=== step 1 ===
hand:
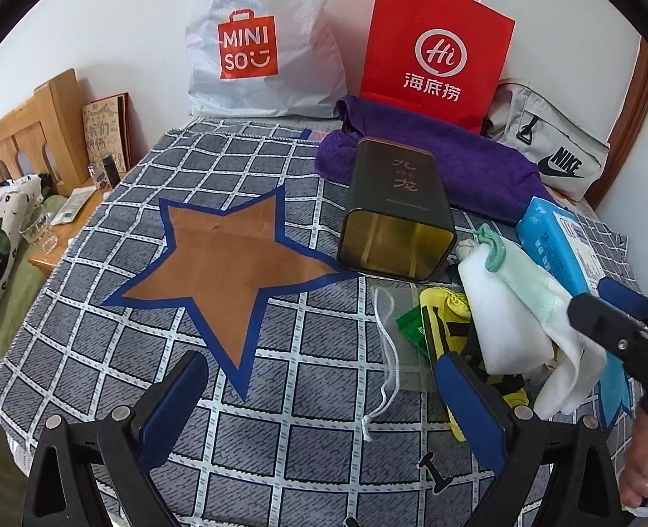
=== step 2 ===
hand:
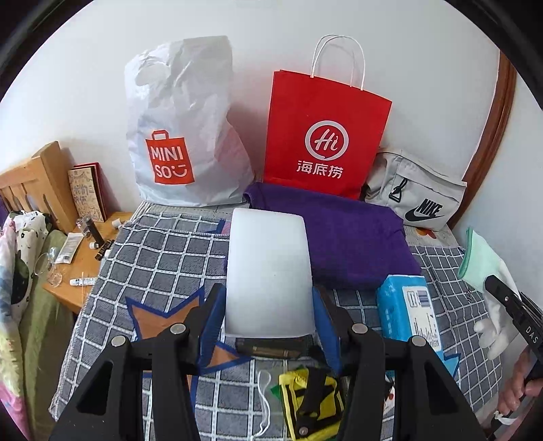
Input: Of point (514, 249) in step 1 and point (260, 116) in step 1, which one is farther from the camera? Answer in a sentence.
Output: Between point (260, 116) in step 1 and point (514, 249) in step 1, the more distant from the lens is point (260, 116) in step 1.
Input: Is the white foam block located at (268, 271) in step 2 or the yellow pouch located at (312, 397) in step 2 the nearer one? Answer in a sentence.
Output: Between the white foam block located at (268, 271) in step 2 and the yellow pouch located at (312, 397) in step 2, the one that comes first in depth is the white foam block.
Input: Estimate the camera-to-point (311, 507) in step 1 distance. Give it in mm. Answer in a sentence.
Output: The estimated depth of point (311, 507) in step 1 from the camera is 111 millimeters.
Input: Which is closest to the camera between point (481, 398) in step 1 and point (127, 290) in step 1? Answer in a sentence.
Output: Point (481, 398) in step 1 and point (127, 290) in step 1 differ in depth, and the closer of them is point (481, 398) in step 1.
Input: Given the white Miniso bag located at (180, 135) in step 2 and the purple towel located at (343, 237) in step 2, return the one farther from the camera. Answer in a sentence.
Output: Between the purple towel located at (343, 237) in step 2 and the white Miniso bag located at (180, 135) in step 2, the one that lies farther from the camera is the purple towel.
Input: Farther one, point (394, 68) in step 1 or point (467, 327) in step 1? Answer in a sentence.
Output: Comparing how far point (394, 68) in step 1 and point (467, 327) in step 1 are from the camera, the farther is point (394, 68) in step 1.
